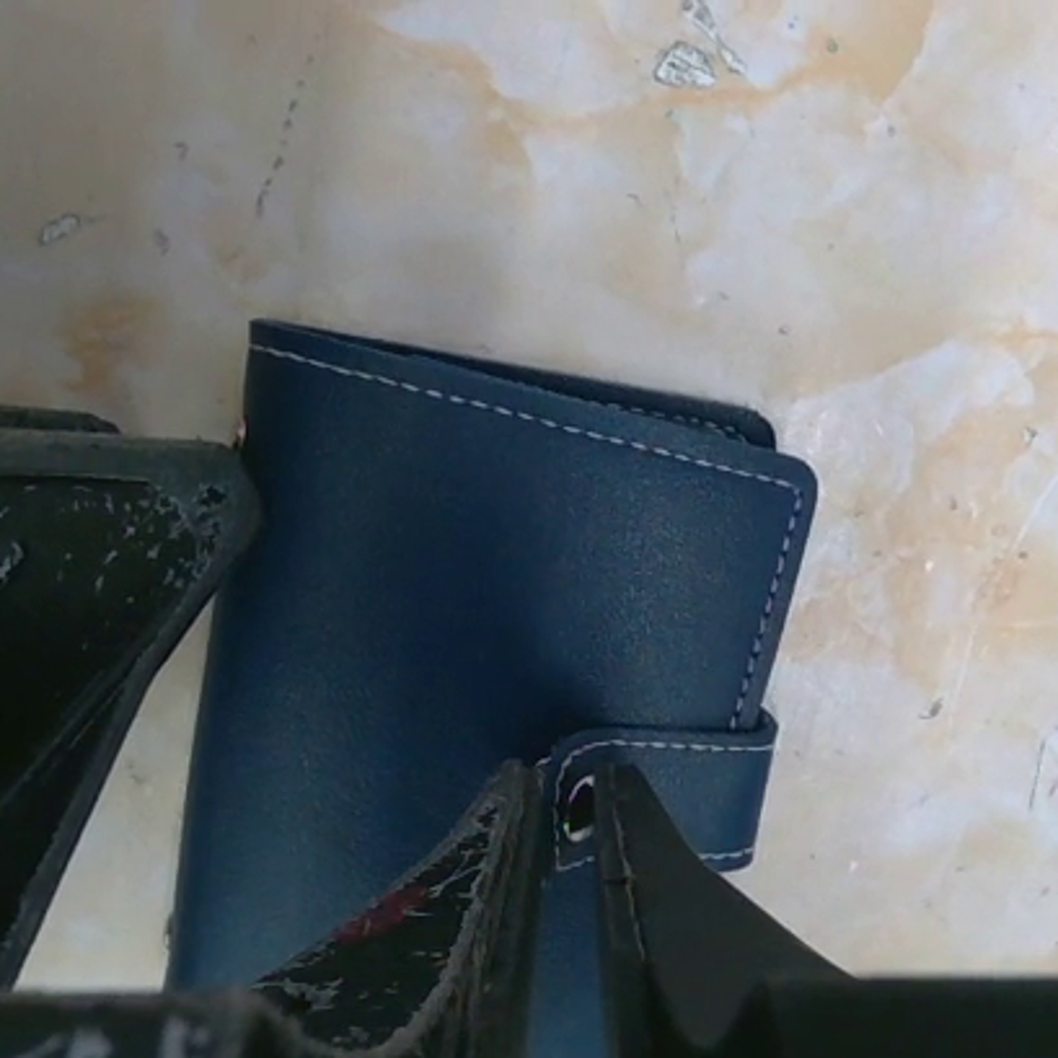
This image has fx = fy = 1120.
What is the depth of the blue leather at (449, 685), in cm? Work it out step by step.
Actual size: about 8.1 cm
Opposite edges: (210, 652), (774, 730)
Size in pixels = sqrt((774 - 210)^2 + (730 - 652)^2) = 569 px
Distance = focal length * actual size / size in pixels = 1120 * 8.1 / 569 = 15.9 cm
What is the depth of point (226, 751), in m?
0.16
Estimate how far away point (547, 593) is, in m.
0.15
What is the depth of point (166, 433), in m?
0.15
